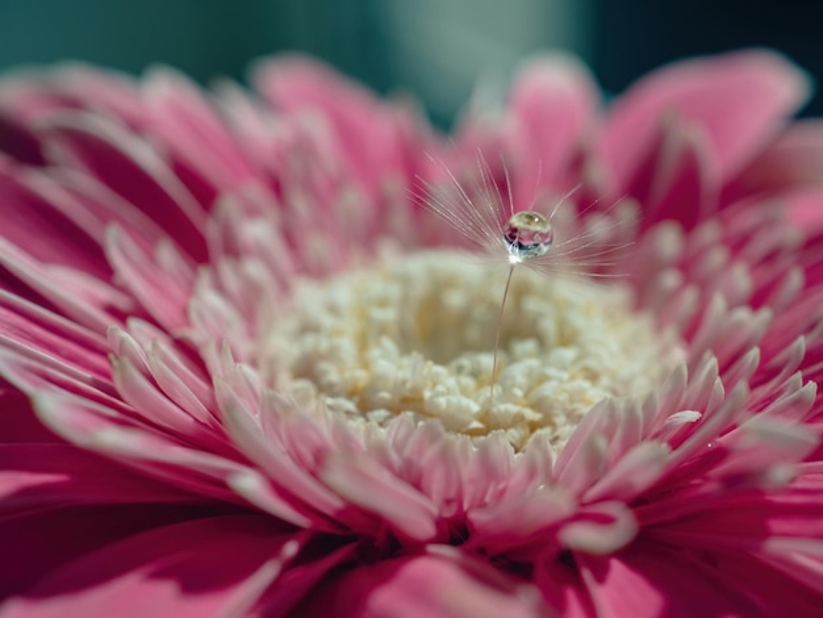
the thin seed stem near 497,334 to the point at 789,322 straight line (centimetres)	1.8
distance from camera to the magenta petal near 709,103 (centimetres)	11.3
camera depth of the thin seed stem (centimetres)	8.4
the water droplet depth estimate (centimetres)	8.0
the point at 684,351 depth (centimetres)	9.7
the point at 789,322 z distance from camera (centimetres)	9.1
